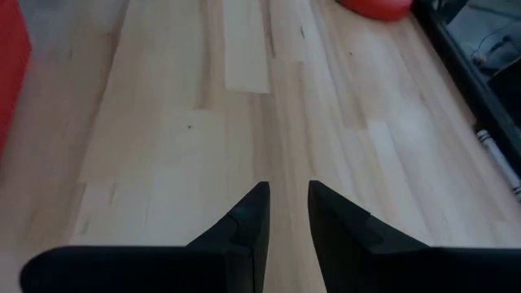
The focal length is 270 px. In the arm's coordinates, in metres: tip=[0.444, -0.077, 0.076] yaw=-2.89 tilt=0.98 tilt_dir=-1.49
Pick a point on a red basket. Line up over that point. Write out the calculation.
Red basket: at (15, 45)
Spot straight below the gripper: (249, 241)
Gap right in the image ≈ -0.170 m
Gap up in the image ≈ 0.107 m
Image right, in the arm's axes = (cos(yaw), sin(yaw)) = (cos(-2.89), sin(-2.89)) = (-0.969, -0.249)
Image up, in the arm's axes = (-sin(yaw), cos(yaw)) = (0.249, -0.969)
Move = gap right × image right + gap up × image up = -0.170 × (-0.969, -0.249) + 0.107 × (0.249, -0.969) = (0.191, -0.061) m
Goal = tip + move = (0.444, -0.077) + (0.191, -0.061) = (0.635, -0.138) m
Distance to move = √(0.191² + (-0.061)²) = 0.201 m
Lined up before moving (within 0.02 m)? 0.201 ≥ 0.02, so no
